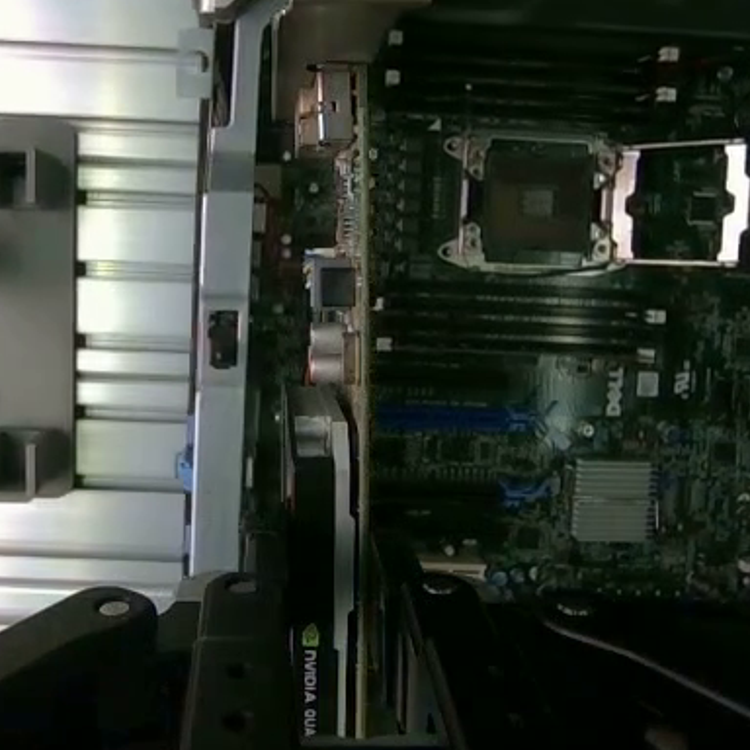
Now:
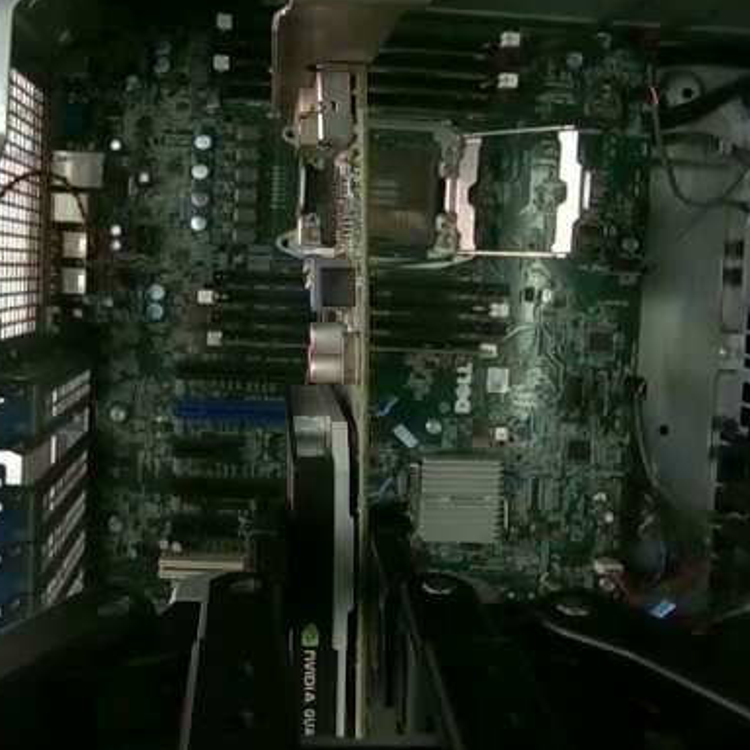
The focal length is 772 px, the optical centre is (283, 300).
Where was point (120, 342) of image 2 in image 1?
[284, 348]
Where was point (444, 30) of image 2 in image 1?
[600, 45]
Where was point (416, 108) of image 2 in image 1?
[573, 120]
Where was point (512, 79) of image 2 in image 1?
[671, 92]
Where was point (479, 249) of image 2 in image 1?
[634, 257]
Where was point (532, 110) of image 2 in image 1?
[683, 122]
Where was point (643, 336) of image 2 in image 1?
out of view
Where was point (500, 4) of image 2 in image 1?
[660, 21]
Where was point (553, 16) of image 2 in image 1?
[708, 32]
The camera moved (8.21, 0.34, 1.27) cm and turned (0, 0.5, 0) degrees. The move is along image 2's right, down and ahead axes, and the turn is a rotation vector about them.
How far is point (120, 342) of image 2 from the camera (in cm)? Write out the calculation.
Match in image 1: (284, 348)
Lens distortion: small
Corrected for the turn = (284, 348) rotated by (0, -0.5, 0) degrees = (277, 348)
Shift in x = 277 - 120 = 157 px
Pixels from centre = 277 - 283 = -6 px
Depth = (focal length * move right - pixels from centre * move ahead) / shift = (772 * 8.21 - (-6) * 1.27) / 157 = (6338.12 - (-7.62)) / 157 = 6345.74 / 157 = 40.4 cm
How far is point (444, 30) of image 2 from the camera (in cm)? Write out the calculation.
Match in image 1: (600, 45)
Lens distortion: small
Corrected for the turn = (600, 45) rotated by (0, -0.5, 0) degrees = (592, 46)
Shift in x = 592 - 444 = 148 px
Pixels from centre = 592 - 283 = 309 px
Depth = (focal length * move right - pixels from centre * move ahead) / shift = (772 * 8.21 - 309 * 1.27) / 148 = (6338.12 - 392.43) / 148 = 5945.69 / 148 = 40.2 cm
